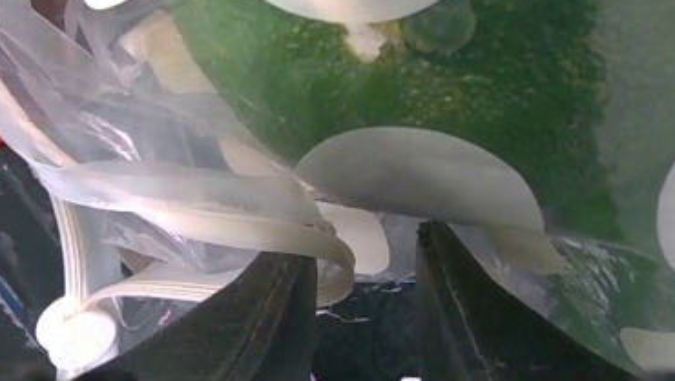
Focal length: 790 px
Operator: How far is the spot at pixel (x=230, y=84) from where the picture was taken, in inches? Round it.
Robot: About 4 inches.
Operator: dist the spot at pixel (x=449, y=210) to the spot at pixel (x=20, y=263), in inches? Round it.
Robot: About 10 inches.
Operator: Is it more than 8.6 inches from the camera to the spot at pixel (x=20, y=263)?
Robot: Yes.
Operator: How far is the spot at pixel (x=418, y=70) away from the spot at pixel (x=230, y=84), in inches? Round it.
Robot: About 1 inch.
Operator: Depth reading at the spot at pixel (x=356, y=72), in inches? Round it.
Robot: About 4 inches.
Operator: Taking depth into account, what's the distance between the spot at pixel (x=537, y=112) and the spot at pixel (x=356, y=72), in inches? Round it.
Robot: About 1 inch.
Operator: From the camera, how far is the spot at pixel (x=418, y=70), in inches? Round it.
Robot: About 4 inches.
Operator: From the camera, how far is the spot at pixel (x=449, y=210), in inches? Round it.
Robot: About 4 inches.
